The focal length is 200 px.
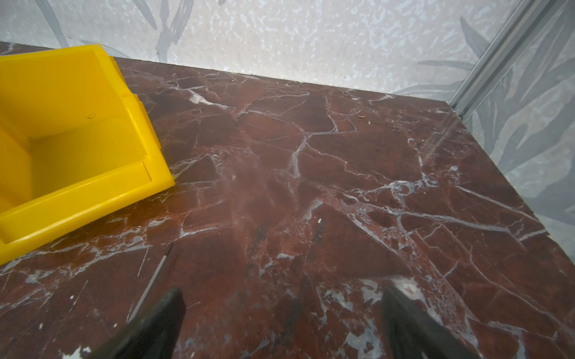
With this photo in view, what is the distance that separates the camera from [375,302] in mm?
161

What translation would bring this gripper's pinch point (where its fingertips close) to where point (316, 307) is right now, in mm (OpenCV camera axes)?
(26, 41, 60)

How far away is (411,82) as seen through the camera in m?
0.405

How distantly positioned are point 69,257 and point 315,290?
0.199m

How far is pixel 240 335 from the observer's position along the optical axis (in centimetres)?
14.0

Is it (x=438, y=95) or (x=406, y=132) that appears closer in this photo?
(x=406, y=132)

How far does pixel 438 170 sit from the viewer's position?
0.868 ft

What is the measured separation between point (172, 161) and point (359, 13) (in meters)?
0.370

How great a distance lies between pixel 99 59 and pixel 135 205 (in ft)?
0.470

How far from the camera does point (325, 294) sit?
0.161 meters

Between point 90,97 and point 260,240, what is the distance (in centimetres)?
25.9

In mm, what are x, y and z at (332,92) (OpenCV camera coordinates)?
(92, -149, 367)

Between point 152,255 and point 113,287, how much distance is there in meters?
0.030

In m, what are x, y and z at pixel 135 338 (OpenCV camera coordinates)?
(-0.048, 0.049, 0.066)

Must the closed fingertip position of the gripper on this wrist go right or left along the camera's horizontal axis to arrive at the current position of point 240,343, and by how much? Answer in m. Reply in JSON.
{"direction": "left", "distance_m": 0.029}

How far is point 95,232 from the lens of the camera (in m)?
0.175

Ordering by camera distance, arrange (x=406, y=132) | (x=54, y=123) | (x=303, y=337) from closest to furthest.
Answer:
1. (x=303, y=337)
2. (x=54, y=123)
3. (x=406, y=132)

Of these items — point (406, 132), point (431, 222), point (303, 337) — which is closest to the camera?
point (303, 337)

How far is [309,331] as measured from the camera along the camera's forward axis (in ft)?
0.476

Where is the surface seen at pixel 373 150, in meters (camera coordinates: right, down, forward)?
(0.125, -0.038, 0.277)

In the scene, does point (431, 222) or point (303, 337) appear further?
point (431, 222)

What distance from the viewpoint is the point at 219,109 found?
306 mm

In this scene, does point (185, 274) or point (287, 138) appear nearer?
point (185, 274)

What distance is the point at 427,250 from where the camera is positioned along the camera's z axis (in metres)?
0.193

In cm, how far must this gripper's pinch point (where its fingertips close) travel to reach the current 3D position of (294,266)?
8.0

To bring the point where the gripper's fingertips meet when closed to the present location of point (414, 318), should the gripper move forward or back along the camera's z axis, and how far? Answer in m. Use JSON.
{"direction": "back", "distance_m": 0.023}

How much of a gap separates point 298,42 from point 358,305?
1.307ft
